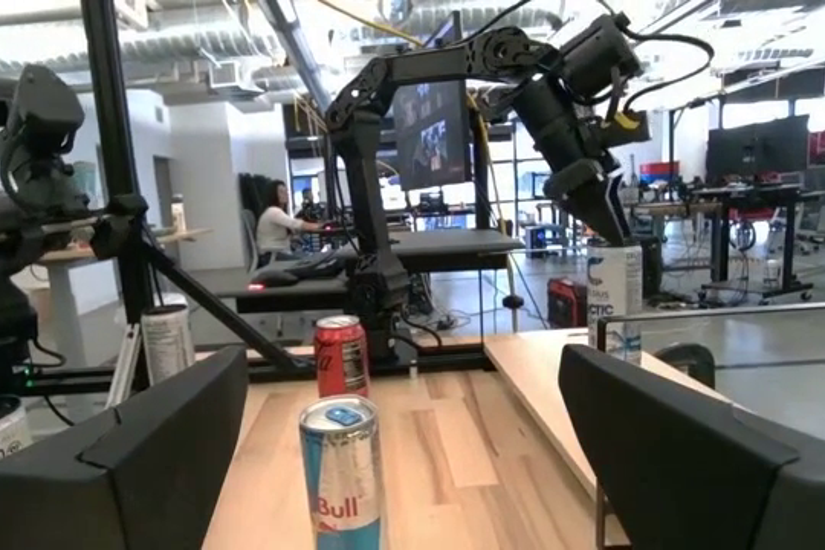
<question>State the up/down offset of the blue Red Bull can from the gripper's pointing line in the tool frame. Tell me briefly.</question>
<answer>About 16.5 cm down.</answer>
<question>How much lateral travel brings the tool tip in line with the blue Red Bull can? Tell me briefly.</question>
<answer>Probably 2.6 cm left.</answer>
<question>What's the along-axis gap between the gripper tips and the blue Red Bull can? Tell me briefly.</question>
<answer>Roughly 15.4 cm ahead of the tips.</answer>
